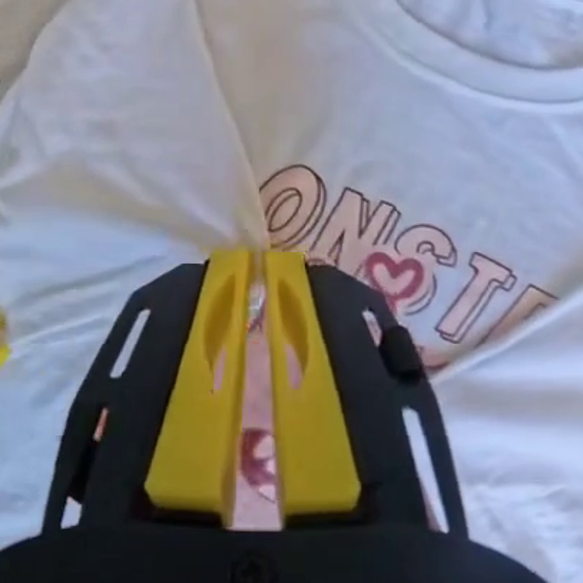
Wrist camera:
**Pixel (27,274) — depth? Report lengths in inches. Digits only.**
7.4

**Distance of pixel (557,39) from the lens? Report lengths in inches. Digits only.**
6.3

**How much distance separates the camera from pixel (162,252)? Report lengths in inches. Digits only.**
7.1

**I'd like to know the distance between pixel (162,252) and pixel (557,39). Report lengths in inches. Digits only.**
9.1

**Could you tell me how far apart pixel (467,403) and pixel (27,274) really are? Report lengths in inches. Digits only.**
9.0

